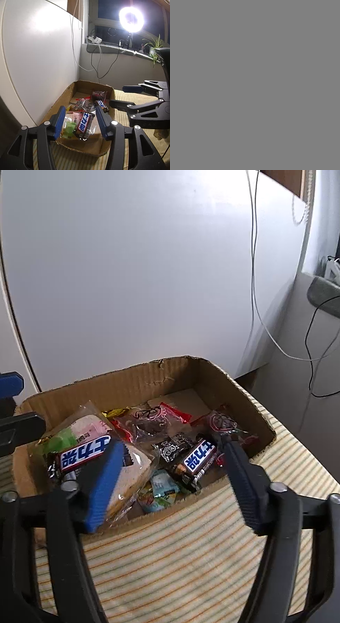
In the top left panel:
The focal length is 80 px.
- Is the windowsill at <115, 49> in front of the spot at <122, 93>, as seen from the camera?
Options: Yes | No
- No
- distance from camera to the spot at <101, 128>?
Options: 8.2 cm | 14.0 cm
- 8.2 cm
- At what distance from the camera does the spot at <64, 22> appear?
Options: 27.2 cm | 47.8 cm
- 27.2 cm
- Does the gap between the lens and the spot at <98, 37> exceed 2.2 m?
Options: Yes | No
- No
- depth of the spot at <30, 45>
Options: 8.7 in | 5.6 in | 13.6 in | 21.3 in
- 5.6 in
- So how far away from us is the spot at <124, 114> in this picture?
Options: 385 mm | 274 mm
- 274 mm
